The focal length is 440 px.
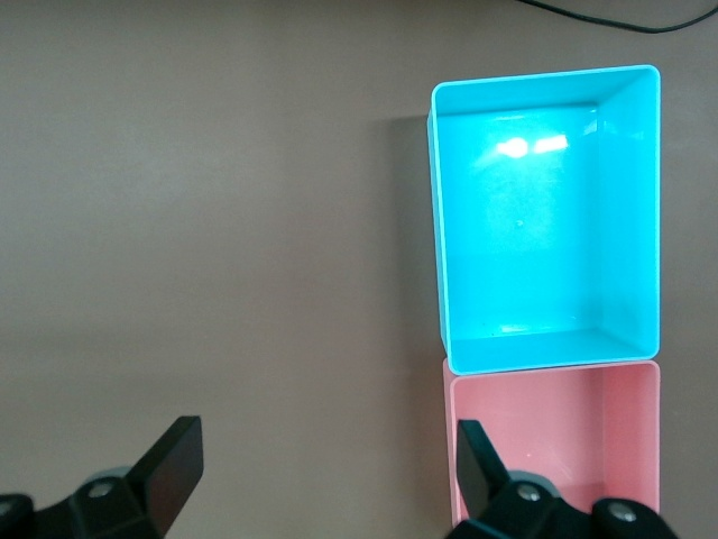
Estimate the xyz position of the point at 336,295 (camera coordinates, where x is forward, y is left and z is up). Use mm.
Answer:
(581, 35, -33)

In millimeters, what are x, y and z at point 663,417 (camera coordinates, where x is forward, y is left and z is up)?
(599, -420, -203)

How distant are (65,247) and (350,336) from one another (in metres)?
0.399

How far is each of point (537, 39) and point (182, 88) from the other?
453mm

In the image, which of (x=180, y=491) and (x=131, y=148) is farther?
(x=131, y=148)

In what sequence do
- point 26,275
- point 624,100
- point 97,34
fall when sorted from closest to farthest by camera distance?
point 624,100 < point 97,34 < point 26,275

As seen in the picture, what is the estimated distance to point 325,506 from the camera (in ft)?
2.036

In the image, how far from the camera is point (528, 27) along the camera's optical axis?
53.8 centimetres

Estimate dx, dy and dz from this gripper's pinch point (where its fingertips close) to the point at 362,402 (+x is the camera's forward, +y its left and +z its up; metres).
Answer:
(0.436, -0.012, -0.122)

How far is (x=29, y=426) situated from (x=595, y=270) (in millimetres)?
812

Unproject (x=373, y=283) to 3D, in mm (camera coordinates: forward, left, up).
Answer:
(579, -15, -16)

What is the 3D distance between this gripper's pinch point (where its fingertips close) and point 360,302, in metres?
0.419

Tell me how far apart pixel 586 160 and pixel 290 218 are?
39.3 cm

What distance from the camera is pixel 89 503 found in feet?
0.329

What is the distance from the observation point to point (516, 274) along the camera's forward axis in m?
0.581

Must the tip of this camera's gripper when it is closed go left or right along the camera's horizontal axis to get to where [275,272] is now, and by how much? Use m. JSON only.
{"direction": "left", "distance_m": 0.104}

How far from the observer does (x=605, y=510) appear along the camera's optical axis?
9.8 centimetres

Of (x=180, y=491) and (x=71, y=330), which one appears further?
(x=71, y=330)

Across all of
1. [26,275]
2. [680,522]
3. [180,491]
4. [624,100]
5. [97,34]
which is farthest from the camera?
[680,522]

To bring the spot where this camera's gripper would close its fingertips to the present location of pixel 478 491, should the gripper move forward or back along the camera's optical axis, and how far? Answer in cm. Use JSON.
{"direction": "back", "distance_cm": 4.4}

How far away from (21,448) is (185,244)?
1.252 ft

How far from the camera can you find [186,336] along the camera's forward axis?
58.9 cm

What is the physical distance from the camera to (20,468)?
2.014ft

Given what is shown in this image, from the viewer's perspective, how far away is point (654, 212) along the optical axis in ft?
1.553

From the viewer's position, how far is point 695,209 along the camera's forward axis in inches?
22.22

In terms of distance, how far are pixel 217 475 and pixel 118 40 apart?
0.594 m

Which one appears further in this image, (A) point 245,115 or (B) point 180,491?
(A) point 245,115
